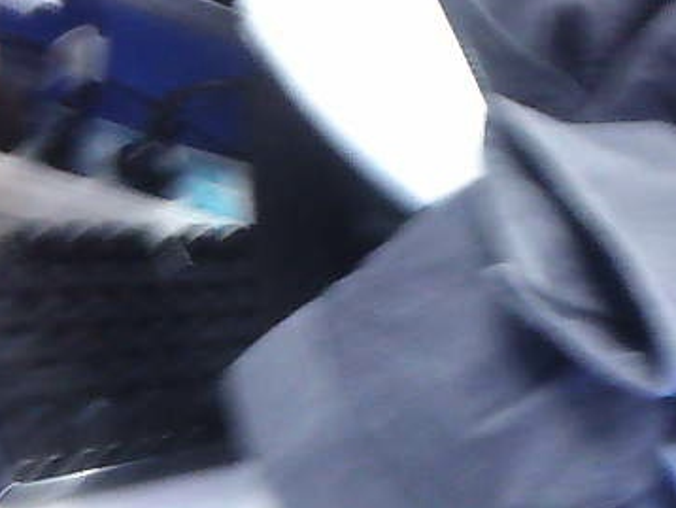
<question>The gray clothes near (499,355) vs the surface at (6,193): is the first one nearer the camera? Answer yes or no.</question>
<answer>Yes</answer>
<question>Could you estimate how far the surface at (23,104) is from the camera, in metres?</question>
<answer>0.488 m</answer>
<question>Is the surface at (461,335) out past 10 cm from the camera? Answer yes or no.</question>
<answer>Yes</answer>
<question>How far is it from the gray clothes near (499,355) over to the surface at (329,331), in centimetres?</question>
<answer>8.0 cm</answer>
